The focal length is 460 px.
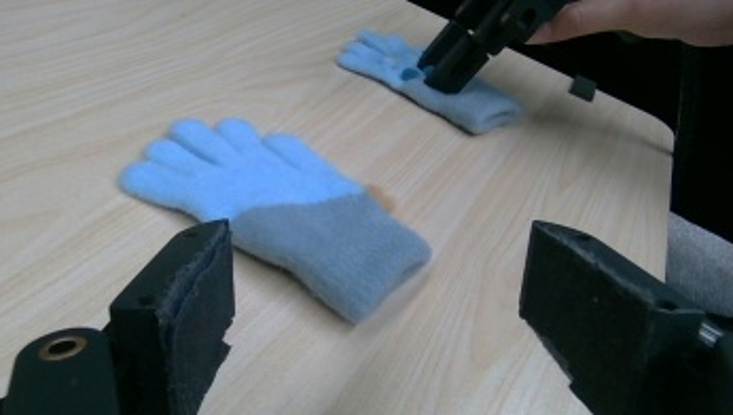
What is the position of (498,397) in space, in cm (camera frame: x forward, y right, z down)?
(17.0, 4.9, 7.0)

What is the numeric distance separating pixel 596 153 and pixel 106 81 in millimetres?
323

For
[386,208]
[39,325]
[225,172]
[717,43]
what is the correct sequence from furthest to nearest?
[717,43], [386,208], [225,172], [39,325]

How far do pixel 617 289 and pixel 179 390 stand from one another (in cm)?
7.2

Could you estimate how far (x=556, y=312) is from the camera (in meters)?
0.092

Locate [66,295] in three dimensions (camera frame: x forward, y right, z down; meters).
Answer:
(0.152, -0.104, 0.030)

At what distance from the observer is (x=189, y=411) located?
7.3 cm

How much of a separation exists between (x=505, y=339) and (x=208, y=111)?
0.624ft

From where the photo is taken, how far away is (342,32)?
0.379m

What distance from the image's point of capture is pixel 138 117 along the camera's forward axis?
23.1cm

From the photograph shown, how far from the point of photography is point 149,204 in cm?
19.1

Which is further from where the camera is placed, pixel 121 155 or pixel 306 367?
pixel 121 155

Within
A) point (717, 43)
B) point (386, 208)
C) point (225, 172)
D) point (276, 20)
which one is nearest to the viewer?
point (225, 172)

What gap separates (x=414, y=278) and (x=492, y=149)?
0.137 meters

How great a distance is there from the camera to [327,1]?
1.387ft

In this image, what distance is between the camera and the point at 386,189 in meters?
0.244

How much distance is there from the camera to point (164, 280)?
0.072 meters

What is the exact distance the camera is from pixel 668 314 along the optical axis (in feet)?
0.224

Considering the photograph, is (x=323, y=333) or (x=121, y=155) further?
(x=121, y=155)

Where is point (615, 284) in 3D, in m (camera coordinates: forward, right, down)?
(0.077, 0.040, 0.013)

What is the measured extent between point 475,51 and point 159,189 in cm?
21.7

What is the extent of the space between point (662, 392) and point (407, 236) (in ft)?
0.427

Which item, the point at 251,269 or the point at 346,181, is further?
the point at 346,181
